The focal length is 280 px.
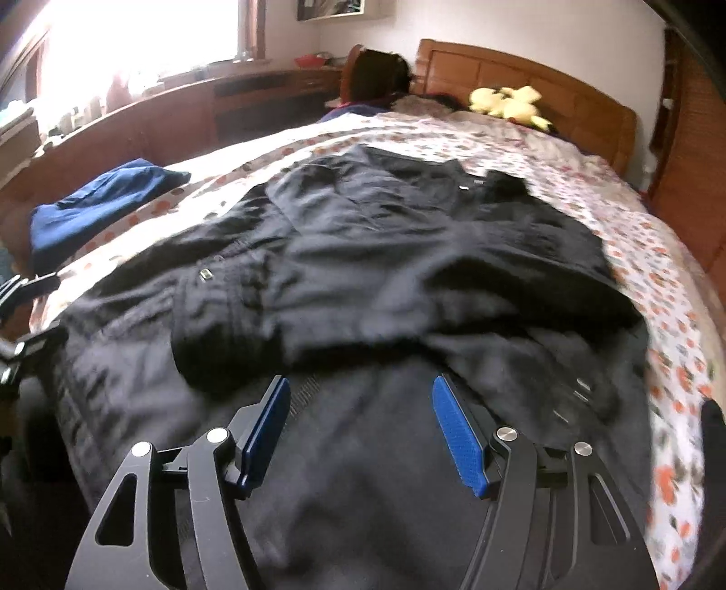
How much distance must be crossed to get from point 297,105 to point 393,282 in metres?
1.636

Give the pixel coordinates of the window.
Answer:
(135, 41)

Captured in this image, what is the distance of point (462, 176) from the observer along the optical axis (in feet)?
1.498

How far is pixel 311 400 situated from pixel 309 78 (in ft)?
6.028

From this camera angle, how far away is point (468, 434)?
7.5 centimetres

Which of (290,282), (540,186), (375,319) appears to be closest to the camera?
(375,319)

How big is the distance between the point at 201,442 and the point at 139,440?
0.113m

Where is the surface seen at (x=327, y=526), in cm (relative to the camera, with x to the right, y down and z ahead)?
(-1.6, 10.4, 10.2)

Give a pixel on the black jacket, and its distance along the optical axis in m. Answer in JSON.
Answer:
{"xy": [386, 282], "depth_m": 0.218}

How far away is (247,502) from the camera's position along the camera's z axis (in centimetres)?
10.9

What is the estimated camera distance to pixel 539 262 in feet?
0.656

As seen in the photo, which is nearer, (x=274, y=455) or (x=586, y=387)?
(x=274, y=455)

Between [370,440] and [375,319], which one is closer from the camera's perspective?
[370,440]

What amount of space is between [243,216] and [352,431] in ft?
0.941

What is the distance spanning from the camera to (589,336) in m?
0.198

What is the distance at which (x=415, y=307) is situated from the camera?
0.194 metres

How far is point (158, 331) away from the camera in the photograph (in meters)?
0.187

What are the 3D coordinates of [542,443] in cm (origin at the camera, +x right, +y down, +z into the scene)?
(10.2, 7.6, 12.0)

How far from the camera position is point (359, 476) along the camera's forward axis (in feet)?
0.407
